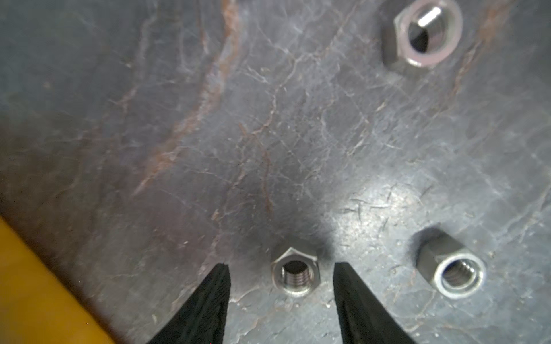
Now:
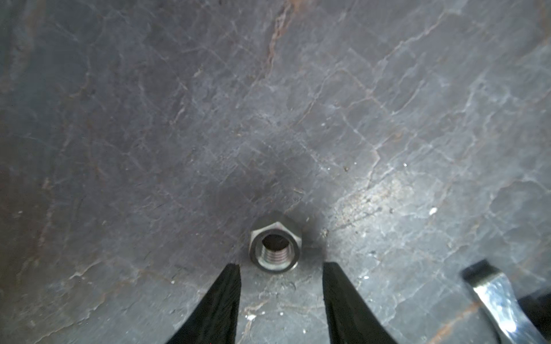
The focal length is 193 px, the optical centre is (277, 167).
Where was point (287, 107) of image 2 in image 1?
[466, 135]
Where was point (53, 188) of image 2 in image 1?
[222, 219]
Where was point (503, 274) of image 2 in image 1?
out of view
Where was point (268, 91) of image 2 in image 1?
[449, 121]
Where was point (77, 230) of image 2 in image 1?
[239, 258]
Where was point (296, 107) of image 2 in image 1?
[476, 134]
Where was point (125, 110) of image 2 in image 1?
[304, 144]
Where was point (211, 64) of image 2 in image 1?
[396, 98]
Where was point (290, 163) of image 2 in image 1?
[463, 188]
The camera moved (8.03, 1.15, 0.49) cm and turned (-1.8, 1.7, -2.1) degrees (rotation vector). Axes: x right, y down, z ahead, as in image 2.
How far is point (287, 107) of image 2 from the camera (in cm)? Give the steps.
In image 1: (466, 135)
Lens distortion: small
Corrected for the turn = (466, 135) rotated by (1.8, -1.7, 2.1) degrees = (457, 136)
Shift in x = 457 - 287 = 170 px
Pixels from centre = 457 - 277 = 180 px
Depth = (focal length * move right - pixels from centre * move ahead) / shift = (193 * 8.03 - 180 * 0.49) / 170 = (1549.79 - 88.2) / 170 = 1461.59 / 170 = 8.6 cm
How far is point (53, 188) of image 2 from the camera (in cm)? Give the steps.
In image 1: (222, 219)
Lens distortion: small
Corrected for the turn = (222, 219) rotated by (1.8, -1.7, 2.1) degrees = (214, 211)
Shift in x = 214 - 53 = 161 px
Pixels from centre = 214 - 277 = -63 px
Depth = (focal length * move right - pixels from centre * move ahead) / shift = (193 * 8.03 - (-63) * 0.49) / 161 = (1549.79 - (-30.87)) / 161 = 1580.66 / 161 = 9.8 cm
